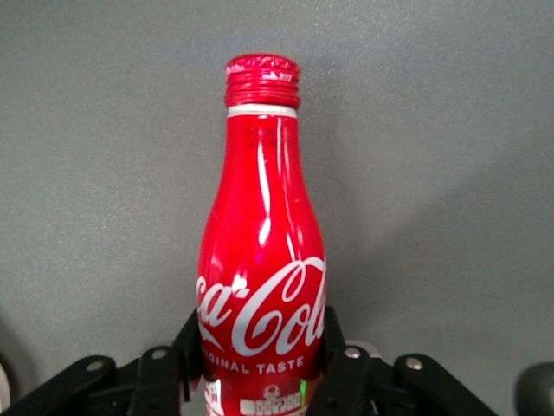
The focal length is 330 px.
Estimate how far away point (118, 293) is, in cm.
16.5
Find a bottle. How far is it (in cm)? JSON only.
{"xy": [260, 282], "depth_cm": 10.8}
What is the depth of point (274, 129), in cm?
11.4
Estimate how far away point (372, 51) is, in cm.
14.7
